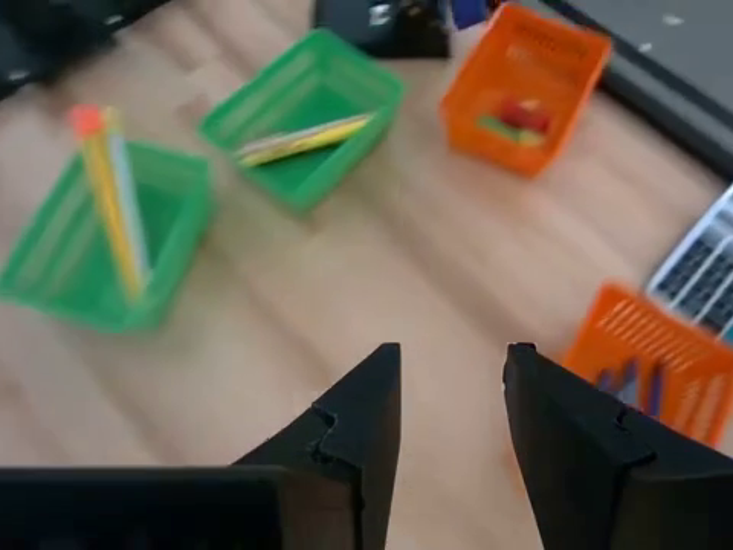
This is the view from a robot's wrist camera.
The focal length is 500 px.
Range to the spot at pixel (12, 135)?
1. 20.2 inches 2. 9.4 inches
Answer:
1. 20.2 inches
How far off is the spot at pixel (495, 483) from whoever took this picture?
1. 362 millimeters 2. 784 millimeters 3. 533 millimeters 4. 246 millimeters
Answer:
1. 362 millimeters
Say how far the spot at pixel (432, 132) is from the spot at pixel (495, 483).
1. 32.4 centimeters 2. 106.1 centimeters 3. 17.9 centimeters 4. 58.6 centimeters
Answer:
1. 32.4 centimeters
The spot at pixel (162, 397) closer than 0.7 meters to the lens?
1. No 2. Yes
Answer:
2. Yes
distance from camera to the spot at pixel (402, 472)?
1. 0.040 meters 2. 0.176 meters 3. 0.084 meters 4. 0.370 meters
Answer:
4. 0.370 meters
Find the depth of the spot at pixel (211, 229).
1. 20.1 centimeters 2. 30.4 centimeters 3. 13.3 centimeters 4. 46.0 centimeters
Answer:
4. 46.0 centimeters
